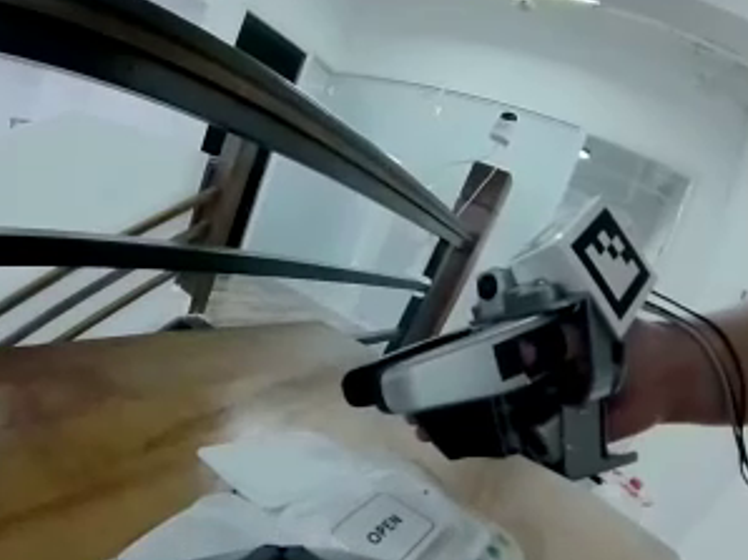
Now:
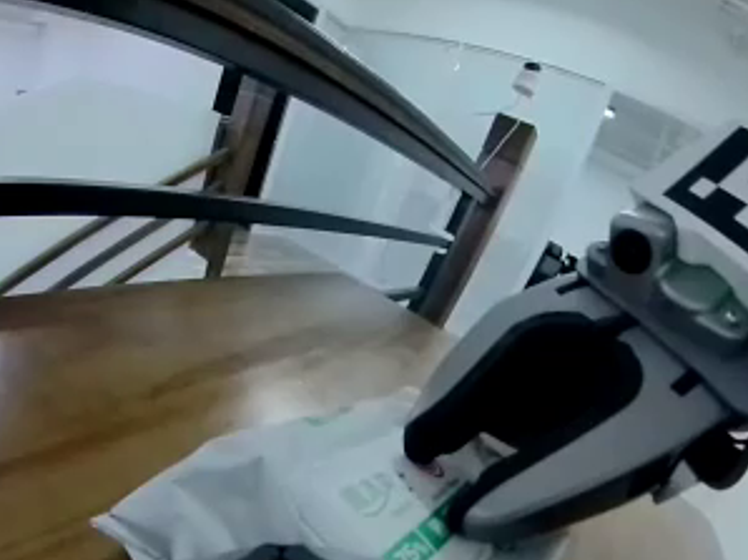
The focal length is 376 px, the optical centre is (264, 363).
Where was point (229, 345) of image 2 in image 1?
[217, 399]
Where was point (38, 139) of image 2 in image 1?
[30, 175]
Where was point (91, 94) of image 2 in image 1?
[84, 133]
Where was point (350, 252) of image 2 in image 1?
[330, 297]
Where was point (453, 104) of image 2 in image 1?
[430, 155]
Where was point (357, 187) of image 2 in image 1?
[337, 234]
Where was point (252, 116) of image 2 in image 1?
[238, 159]
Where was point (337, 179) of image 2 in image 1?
[318, 226]
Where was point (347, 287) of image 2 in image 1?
[326, 336]
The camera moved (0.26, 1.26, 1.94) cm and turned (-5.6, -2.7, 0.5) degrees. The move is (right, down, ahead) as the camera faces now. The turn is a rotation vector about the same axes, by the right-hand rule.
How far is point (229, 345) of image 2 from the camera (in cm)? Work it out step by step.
Match in image 1: (217, 399)
Lens distortion: small
Without the rotation = (217, 399) rotated by (5.6, 2.7, -0.5) degrees = (235, 362)
Shift in y = 362 - 345 = 17 px
Pixels from centre = 362 - 363 = -1 px
Depth = (focal length * move down - pixels from centre * move ahead) / shift = (376 * 1.26 - (-1) * 1.94) / 17 = (473.76 - (-1.94)) / 17 = 475.7 / 17 = 28.0 cm
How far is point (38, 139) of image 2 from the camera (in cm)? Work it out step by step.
Match in image 1: (30, 175)
Lens distortion: too large to triangulate
Depth ~ 137.9 cm
